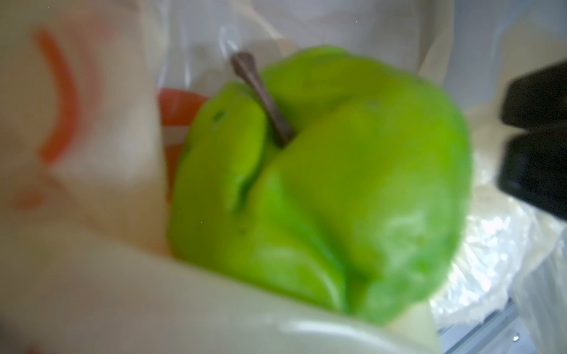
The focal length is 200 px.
1. Report the depth value at the spot at (234, 308). Round it.
5cm.
2. Measure the straight-line distance from the spot at (225, 342) to the spot at (298, 309). Round it.
Roughly 2cm in a straight line.
3. Range to the spot at (298, 309)? Round it.
Somewhere near 6cm.
4. Determine whether the spot at (235, 333) is positioned at a distance of less than 3cm from the camera.
no
5. Please report the distance between the lens and the spot at (266, 284). Round it.
I'd estimate 5cm.
